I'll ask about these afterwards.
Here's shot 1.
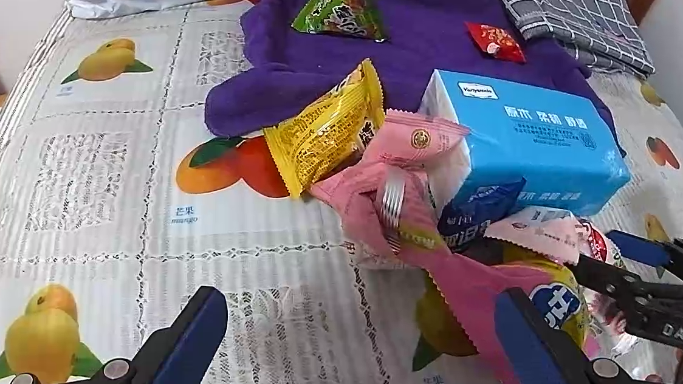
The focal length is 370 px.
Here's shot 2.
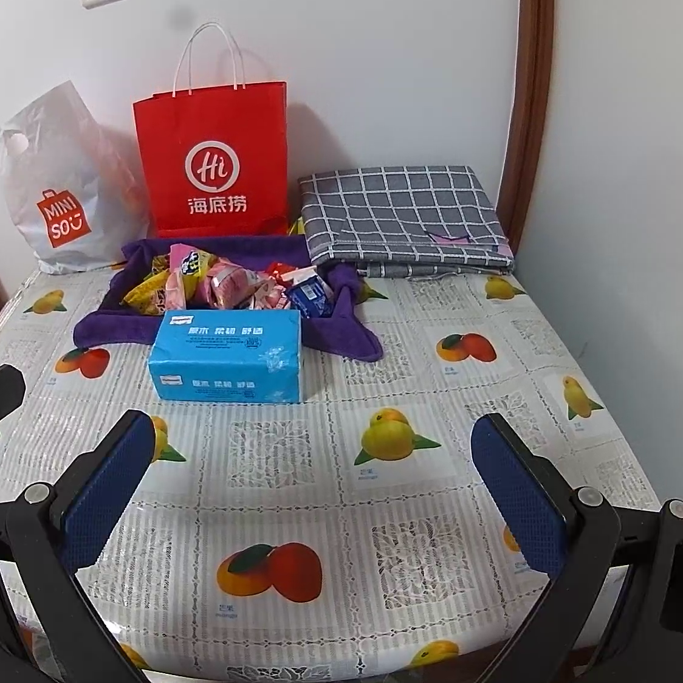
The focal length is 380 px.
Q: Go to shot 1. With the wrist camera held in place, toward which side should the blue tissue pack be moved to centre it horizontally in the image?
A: Left
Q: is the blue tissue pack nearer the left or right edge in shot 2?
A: Left
